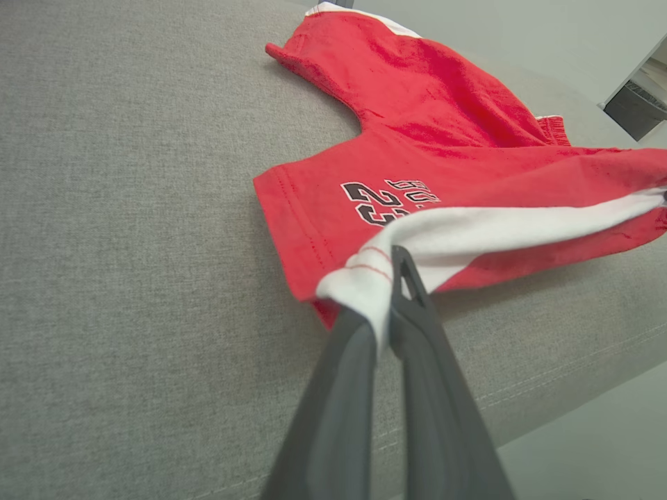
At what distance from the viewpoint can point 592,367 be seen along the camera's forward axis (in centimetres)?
25.0

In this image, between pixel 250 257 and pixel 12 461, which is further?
pixel 250 257

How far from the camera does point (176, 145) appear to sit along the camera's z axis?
212 mm

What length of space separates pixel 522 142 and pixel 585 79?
3.434 ft

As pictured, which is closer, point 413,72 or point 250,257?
point 250,257

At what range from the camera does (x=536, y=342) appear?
0.230 meters

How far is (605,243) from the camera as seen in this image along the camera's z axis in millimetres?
205

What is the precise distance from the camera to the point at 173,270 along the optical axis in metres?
0.176

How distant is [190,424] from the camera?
0.154 metres

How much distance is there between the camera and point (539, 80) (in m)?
0.525

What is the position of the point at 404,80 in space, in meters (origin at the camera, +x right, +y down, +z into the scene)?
(0.069, -0.165, 0.318)

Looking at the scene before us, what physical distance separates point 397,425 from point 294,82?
262 mm

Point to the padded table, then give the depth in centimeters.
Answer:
[70, 208], 17.6 centimeters

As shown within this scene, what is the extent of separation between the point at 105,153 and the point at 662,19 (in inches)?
56.90

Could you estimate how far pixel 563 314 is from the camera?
24.6 centimetres

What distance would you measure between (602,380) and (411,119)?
27.4 centimetres

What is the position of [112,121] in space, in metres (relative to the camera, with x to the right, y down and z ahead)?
(-0.129, -0.075, 0.209)

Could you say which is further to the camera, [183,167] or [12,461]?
[183,167]
